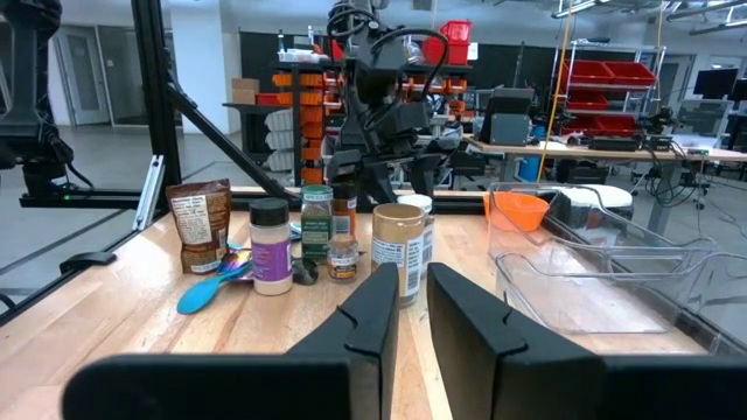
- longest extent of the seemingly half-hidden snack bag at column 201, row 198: 4.4 inches
